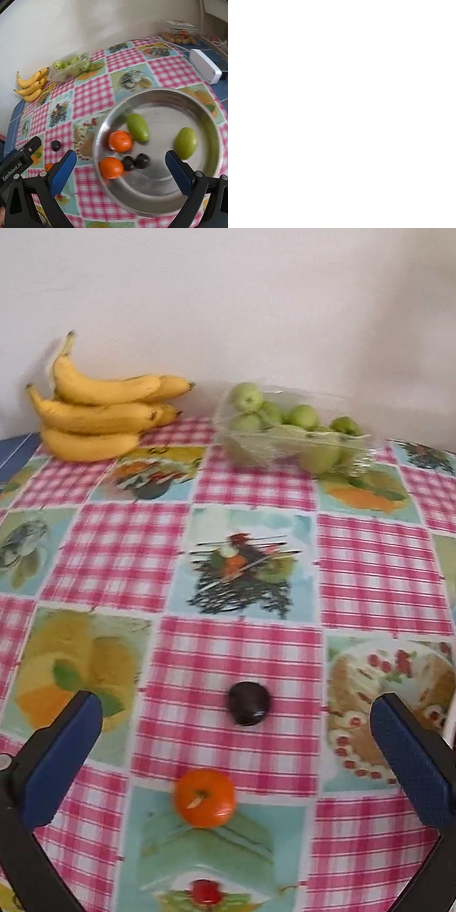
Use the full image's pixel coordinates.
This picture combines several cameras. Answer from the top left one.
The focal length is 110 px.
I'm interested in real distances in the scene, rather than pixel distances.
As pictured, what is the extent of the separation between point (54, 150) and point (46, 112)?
0.582 feet

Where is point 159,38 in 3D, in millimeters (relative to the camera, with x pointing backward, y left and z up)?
(-346, -189, 328)

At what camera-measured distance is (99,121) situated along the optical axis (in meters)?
0.25

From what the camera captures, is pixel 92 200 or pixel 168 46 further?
pixel 168 46

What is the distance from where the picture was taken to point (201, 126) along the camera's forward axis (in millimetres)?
157

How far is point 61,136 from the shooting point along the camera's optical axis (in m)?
0.27

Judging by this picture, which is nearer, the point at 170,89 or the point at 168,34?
the point at 170,89

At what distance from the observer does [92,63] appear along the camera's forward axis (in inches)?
15.43

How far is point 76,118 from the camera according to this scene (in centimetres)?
27.8

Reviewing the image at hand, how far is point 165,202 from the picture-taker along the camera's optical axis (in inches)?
4.63

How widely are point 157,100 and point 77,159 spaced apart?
0.22m

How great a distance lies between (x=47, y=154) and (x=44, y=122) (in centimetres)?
12.5

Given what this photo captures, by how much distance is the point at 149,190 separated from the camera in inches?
5.83

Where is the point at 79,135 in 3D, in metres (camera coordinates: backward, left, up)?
(-0.251, 0.086, -0.052)

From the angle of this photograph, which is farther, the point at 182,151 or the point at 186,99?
the point at 186,99

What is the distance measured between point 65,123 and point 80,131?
6.4 cm

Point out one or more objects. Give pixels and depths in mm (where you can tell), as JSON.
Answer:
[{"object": "loose plum", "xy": [56, 146], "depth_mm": 238}, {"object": "steel bowl", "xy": [156, 198], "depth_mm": 134}, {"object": "white box", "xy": [206, 68]}]

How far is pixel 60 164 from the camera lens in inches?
3.07
